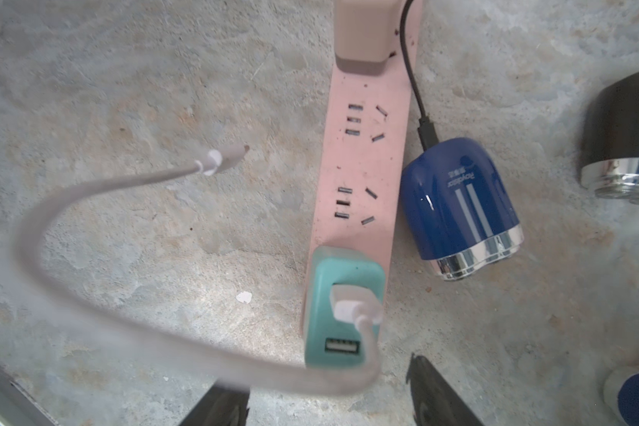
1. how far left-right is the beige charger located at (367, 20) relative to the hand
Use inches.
Approximately 0.6 inches right.
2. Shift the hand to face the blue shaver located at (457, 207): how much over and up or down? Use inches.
Jog 2.6 inches right and 1.3 inches up.
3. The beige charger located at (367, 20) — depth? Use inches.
The camera is 4.6 inches from the beige charger located at (367, 20).
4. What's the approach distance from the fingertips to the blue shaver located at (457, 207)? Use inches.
Approx. 2.5 inches.
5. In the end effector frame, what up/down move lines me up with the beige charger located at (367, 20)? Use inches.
Moving 4.4 inches up aligns it.
